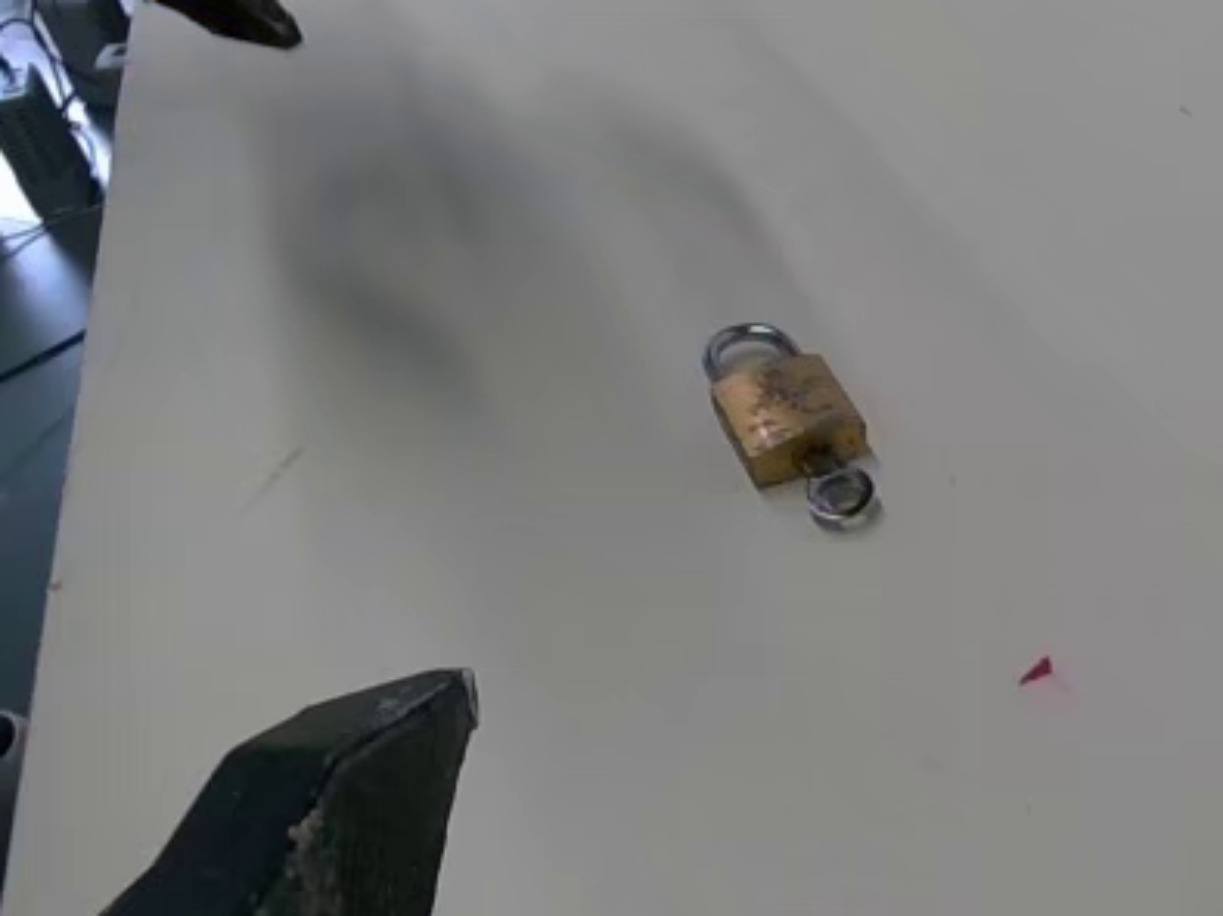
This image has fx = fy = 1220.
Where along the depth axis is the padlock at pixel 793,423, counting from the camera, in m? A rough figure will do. about 0.23 meters
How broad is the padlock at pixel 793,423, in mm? about 23 millimeters
